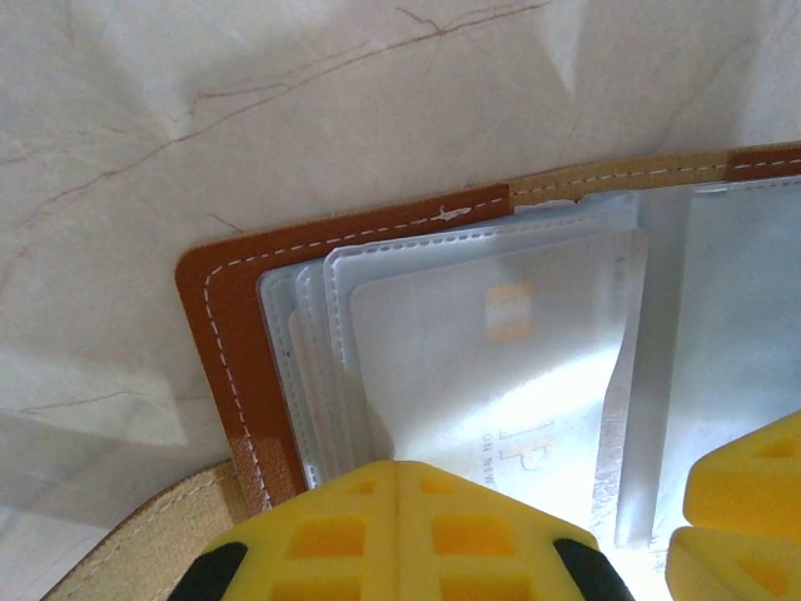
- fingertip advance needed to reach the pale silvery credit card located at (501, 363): 0.7 cm
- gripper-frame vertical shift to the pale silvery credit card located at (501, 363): 2.3 cm up
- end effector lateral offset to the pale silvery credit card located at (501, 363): 1.9 cm to the right
